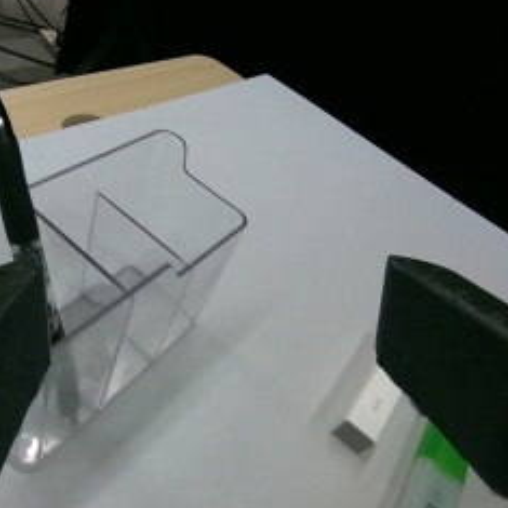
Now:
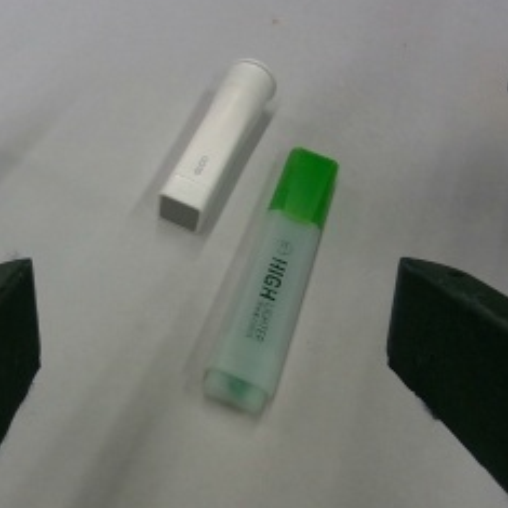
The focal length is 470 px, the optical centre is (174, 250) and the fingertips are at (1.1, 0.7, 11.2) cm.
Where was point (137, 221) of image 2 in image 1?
[313, 431]
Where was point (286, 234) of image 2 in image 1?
[438, 485]
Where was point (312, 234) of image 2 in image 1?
[457, 490]
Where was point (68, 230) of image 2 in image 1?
[261, 421]
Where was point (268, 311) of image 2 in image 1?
out of view
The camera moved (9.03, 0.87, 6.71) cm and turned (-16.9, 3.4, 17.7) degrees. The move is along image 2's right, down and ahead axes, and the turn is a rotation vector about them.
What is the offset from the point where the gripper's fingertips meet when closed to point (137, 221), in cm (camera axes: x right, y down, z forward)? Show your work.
In image 1: (313, 431)
Lens distortion: small
Corrected for the turn = (313, 431) rotated by (16.9, -3.4, -17.7) degrees = (301, 242)
Shift in x = 301 - 137 = 164 px
Pixels from centre = 301 - 174 = 127 px
Depth = (focal length * move right - pixels from centre * move ahead) / shift = (470 * 9.03 - 127 * 6.71) / 164 = (4244.1 - 852.17) / 164 = 3391.93 / 164 = 20.7 cm
Right of the camera = (x - centre x) * depth / focal length = (137 - 174) * 20.7 / 470 = -1.6 cm
Down from the camera = (y - centre y) * depth / focal length = (221 - 250) * 20.7 / 470 = -1.3 cm
From the fingertips = (right, down, depth) - fingertips = (-1.6, -1.3, 20.7) - (1.1, 0.7, 11.2) = (-2.7, -2.0, 9.5) cm
Between the fingers? no
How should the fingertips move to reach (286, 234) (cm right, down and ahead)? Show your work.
In image 1: (438, 485)
Lens distortion: small
Corrected for the turn = (438, 485) rotated by (16.9, -3.4, -17.7) degrees = (418, 252)
Shift in x = 418 - 286 = 132 px
Pixels from centre = 418 - 174 = 244 px
Depth = (focal length * move right - pixels from centre * move ahead) / shift = (470 * 9.03 - 244 * 6.71) / 132 = (4244.1 - 1637.24) / 132 = 2606.86 / 132 = 19.7 cm
Right of the camera = (x - centre x) * depth / focal length = (286 - 174) * 19.7 / 470 = 4.7 cm
Down from the camera = (y - centre y) * depth / focal length = (234 - 250) * 19.7 / 470 = -0.7 cm
From the fingertips = (right, down, depth) - fingertips = (4.7, -0.7, 19.7) - (1.1, 0.7, 11.2) = (3.6, -1.4, 8.5) cm
Between the fingers? no
